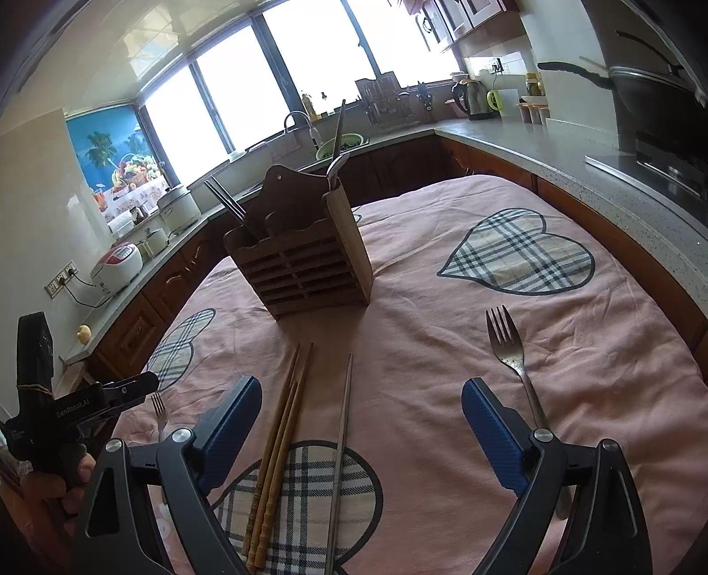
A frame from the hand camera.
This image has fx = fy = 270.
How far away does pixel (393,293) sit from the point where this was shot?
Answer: 30.5 centimeters
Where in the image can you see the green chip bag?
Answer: I'd need a view that shows the green chip bag, and this one doesn't.
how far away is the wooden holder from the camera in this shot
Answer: 28.8 centimeters
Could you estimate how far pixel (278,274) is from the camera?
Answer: 29.9 centimeters
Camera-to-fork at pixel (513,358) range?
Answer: 18.6 centimeters
